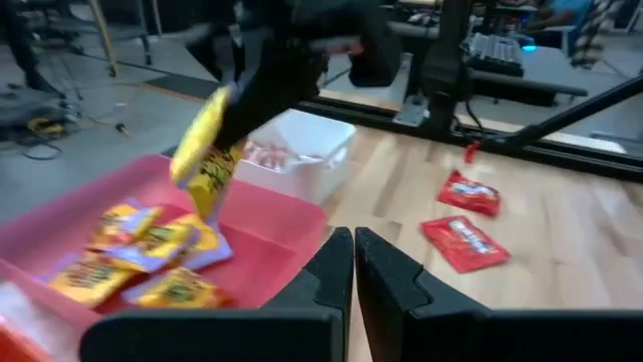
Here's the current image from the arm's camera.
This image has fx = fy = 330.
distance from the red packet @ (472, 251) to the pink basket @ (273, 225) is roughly 232mm
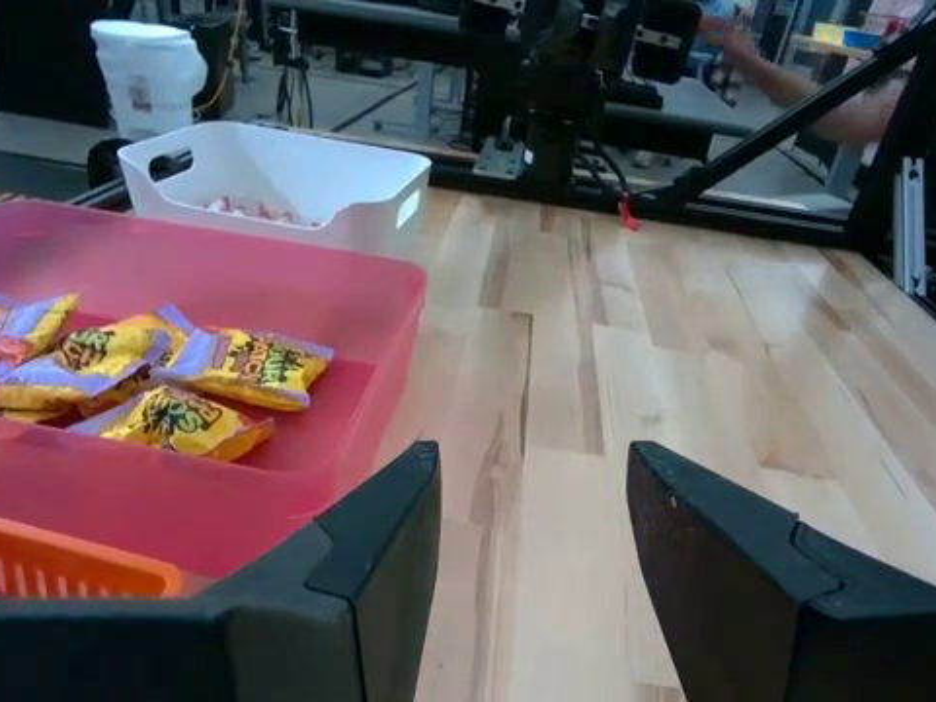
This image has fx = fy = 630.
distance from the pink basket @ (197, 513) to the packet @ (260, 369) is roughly 125mm
